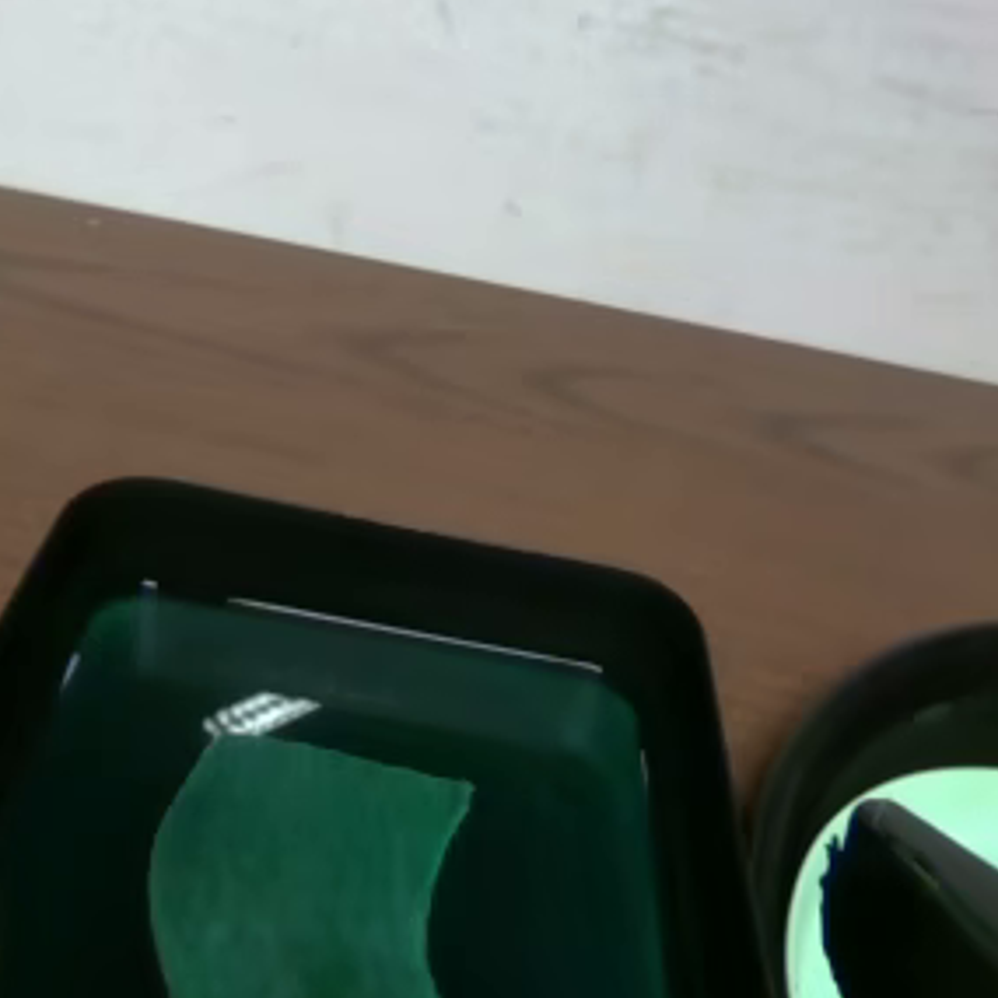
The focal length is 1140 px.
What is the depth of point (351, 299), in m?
0.565
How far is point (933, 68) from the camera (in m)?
0.537
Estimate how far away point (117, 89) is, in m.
0.568
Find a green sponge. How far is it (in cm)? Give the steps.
Location: (306, 828)
Opposite edges: (152, 910), (425, 910)
Span in pixels = 425 − 152 = 273 px
Actual span ≈ 5.9 cm
Depth = focal length × actual span / span in pixels = 1140 × 5.9 / 273 = 24.6 cm
